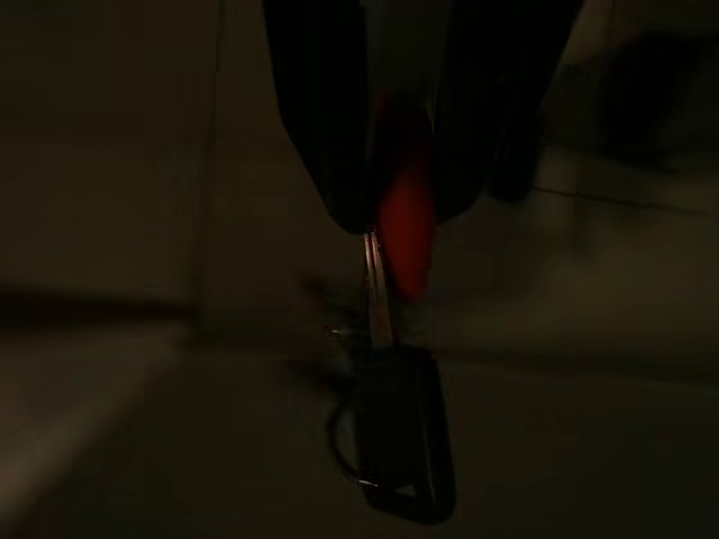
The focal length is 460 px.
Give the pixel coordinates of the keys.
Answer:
(393, 417)

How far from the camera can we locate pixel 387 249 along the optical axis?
8.5 cm

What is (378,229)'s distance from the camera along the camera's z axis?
0.279 feet

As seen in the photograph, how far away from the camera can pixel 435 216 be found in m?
0.09

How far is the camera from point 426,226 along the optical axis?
0.08 m

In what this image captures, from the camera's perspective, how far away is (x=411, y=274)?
8.9cm

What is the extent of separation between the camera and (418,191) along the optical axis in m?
0.08

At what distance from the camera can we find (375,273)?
0.312 ft
